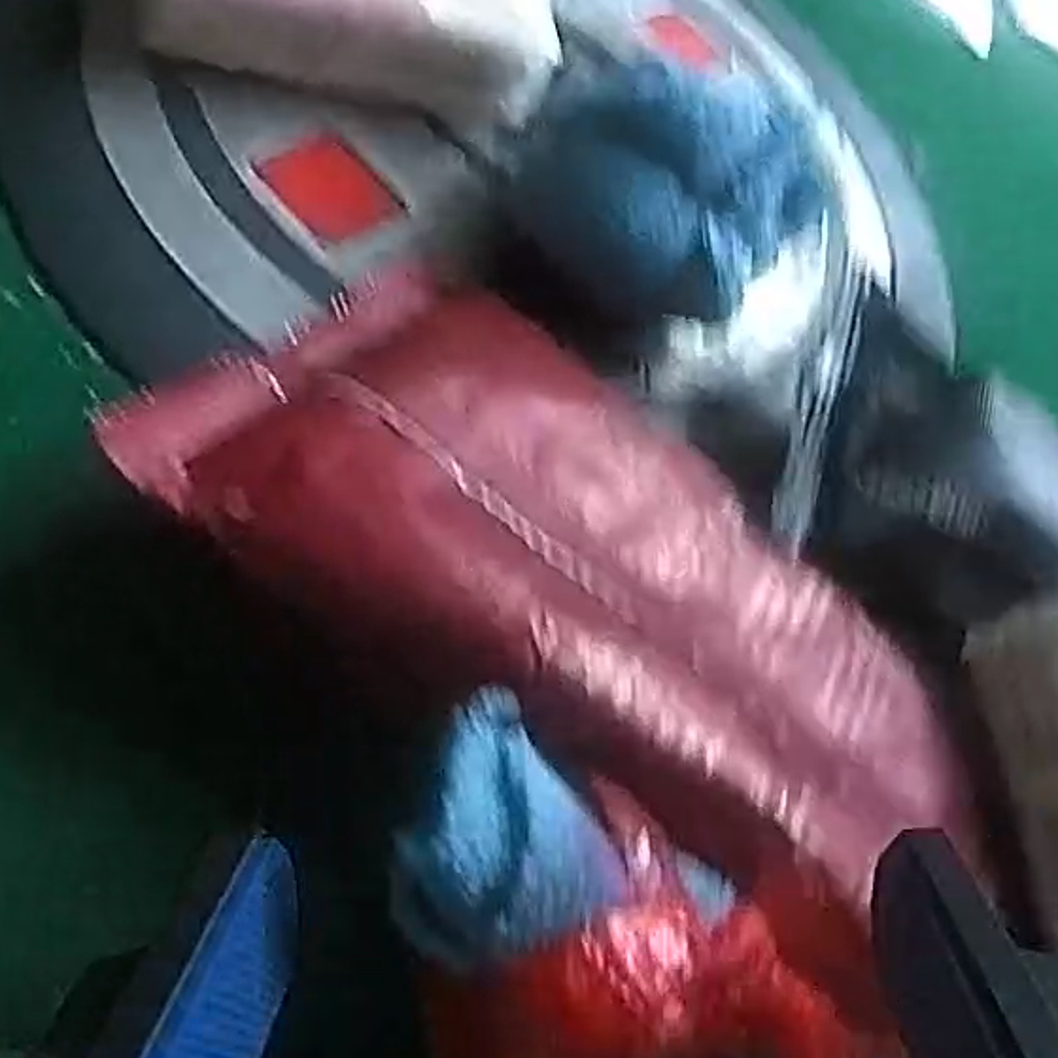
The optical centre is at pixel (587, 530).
How many centimetres is the dull red soft pouch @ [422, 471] from the camera along each axis? The axes are x right, y down, z forward; give signed x, y, z.
(-2.0, -1.0, 14.9)
